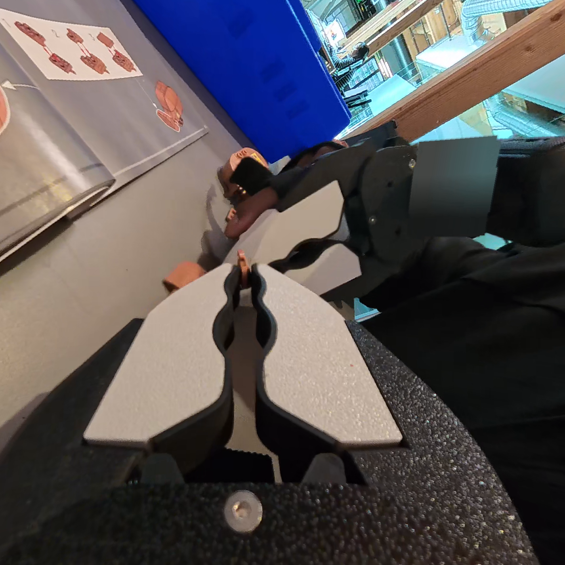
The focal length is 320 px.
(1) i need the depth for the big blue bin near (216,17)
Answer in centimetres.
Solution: 27.9
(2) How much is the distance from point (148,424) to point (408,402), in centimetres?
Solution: 5.6
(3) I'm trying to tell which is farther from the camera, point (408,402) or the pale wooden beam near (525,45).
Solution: pale wooden beam near (525,45)
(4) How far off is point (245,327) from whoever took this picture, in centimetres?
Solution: 22.3
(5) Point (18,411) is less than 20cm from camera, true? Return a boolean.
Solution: True
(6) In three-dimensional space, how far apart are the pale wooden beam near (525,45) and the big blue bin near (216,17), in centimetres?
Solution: 175.5
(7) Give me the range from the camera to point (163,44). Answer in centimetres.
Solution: 28.5
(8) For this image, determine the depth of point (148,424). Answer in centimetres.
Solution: 6.1
